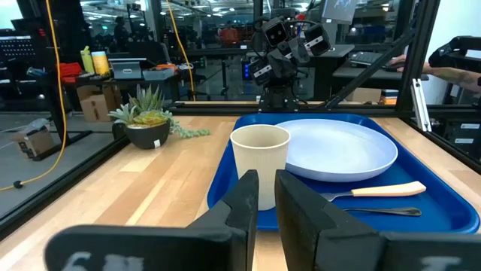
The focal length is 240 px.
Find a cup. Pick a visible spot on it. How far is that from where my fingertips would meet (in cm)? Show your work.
Where the fingertips would meet: pixel (265, 181), depth ≈ 11.0 cm
Cup: pixel (259, 162), depth ≈ 31.4 cm
Ahead = object depth - fingertip depth = 31.4 - 11.0 = 20.4 cm
Right of the fingertips ≈ 1.2 cm
Down from the fingertips ≈ 1.2 cm
Distance = sqrt(ahead^2 + right^2 + down^2) = sqrt(20.4^2 + 1.2^2 + 1.2^2) = 20.5 cm
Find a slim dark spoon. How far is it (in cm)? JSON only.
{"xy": [391, 211], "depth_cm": 33.9}
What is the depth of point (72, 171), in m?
0.43
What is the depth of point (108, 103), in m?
3.40
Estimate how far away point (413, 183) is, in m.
0.37
